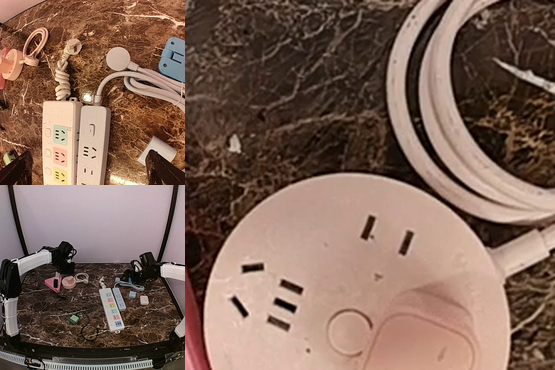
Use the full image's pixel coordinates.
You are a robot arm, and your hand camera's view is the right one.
From where the picture was taken, the round pale-pink socket at (322,298) is about 17.9 centimeters away.
The z-distance from the camera to the spot at (347,298) is 17.8 centimeters.
The distance from the camera to the spot at (199,57) comes out to 22.4 centimeters.
The range from the camera to the spot at (370,231) is 17.8 centimeters.
The spot at (421,228) lies at roughly 17.7 centimeters from the camera.
The estimated distance from the round pale-pink socket at (322,298) to the spot at (347,298) is 0.8 centimeters.
